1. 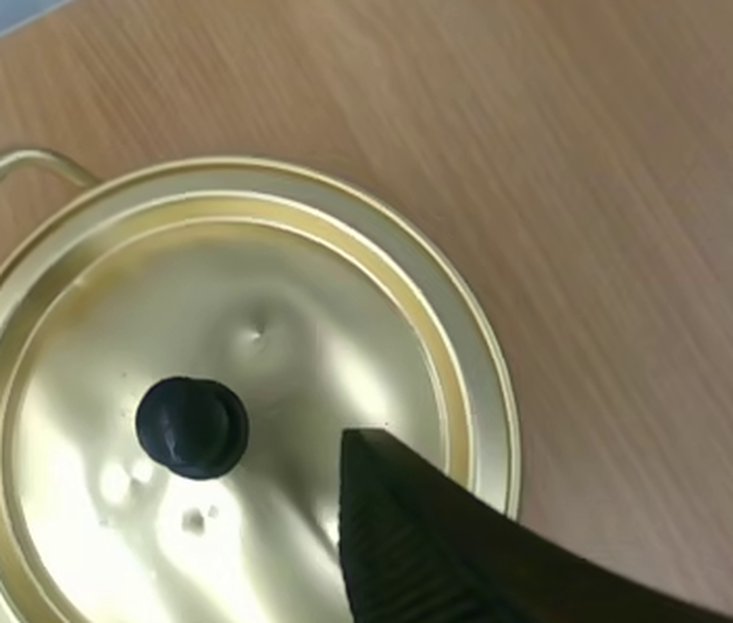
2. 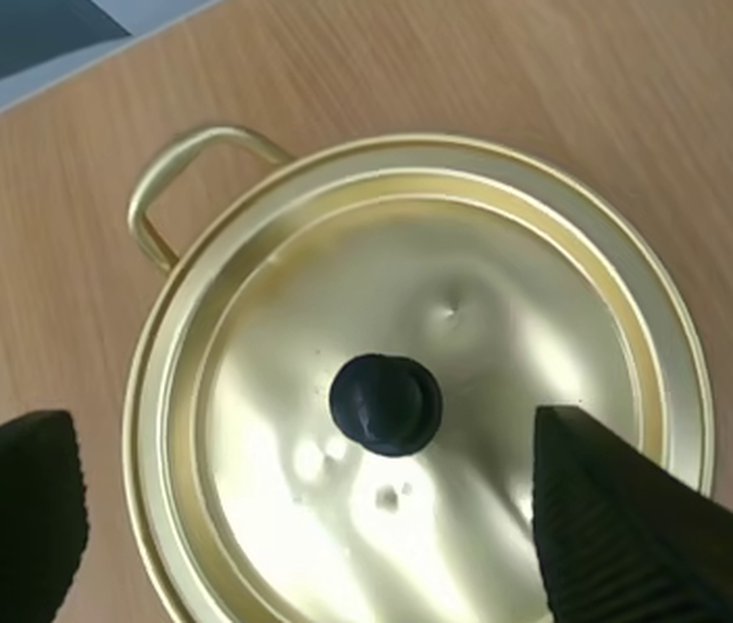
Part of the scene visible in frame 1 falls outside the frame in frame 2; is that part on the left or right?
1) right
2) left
1) right

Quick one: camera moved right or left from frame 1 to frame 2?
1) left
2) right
1) left

